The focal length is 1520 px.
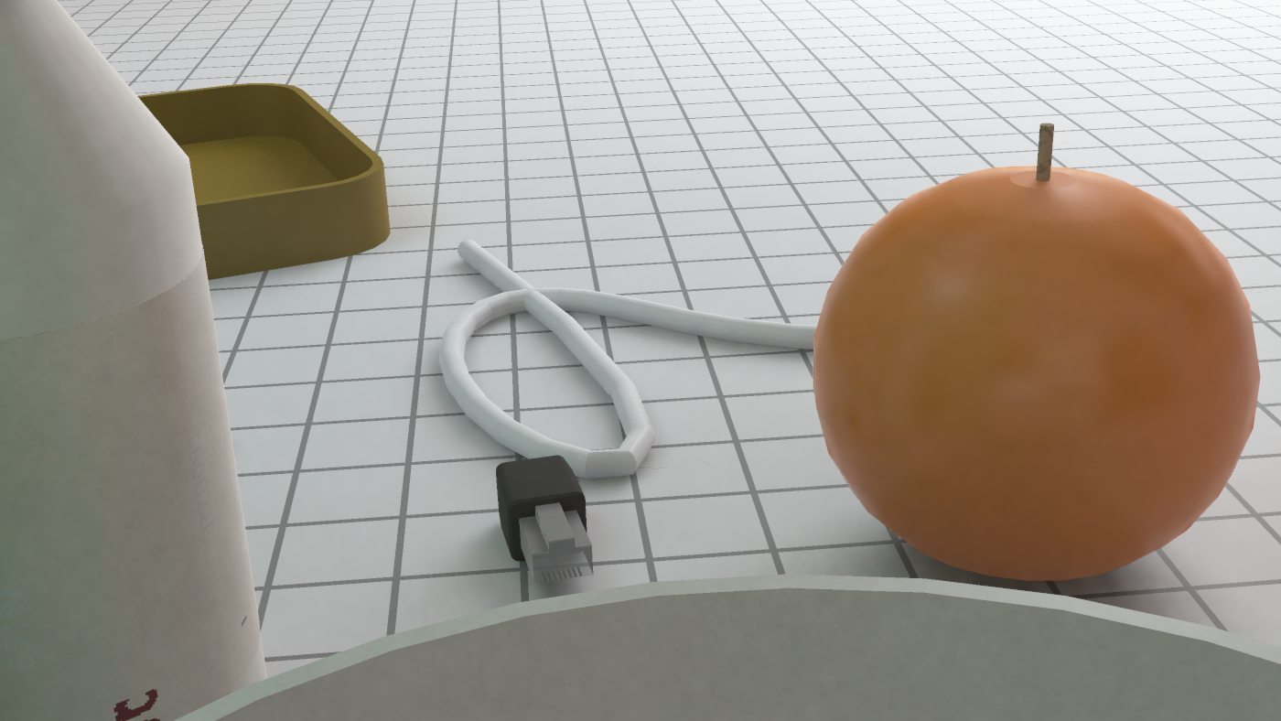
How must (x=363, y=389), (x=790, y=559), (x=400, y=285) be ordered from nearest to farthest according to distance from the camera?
1. (x=790, y=559)
2. (x=363, y=389)
3. (x=400, y=285)

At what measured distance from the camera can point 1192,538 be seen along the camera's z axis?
30.7 centimetres

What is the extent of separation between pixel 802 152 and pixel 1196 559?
1.011 ft

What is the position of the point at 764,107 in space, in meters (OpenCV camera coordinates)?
(0.053, -0.107, 0.647)

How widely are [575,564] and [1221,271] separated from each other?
0.424 ft

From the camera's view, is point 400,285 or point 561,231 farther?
point 561,231

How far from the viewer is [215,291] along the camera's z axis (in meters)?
0.457

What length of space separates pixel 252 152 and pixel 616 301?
231 millimetres

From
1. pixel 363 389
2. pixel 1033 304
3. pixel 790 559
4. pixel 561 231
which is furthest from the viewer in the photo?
pixel 561 231

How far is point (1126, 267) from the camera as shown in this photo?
0.257 meters

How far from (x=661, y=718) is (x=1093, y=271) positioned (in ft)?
0.406

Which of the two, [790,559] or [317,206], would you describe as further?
[317,206]

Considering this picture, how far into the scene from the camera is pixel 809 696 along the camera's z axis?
17.4 centimetres

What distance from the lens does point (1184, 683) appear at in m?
0.161

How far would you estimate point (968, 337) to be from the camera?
25.7 cm

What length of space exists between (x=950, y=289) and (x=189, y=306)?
4.92 inches

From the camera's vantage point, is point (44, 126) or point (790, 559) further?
point (790, 559)

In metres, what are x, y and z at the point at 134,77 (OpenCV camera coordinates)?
(-0.246, -0.138, 0.739)

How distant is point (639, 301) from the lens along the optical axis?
0.421m

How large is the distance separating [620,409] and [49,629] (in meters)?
0.166

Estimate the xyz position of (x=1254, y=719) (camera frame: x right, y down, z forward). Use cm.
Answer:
(6.4, 3.7, 15.7)

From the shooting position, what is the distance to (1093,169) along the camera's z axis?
54.7cm

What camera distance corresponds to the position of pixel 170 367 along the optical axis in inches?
8.64
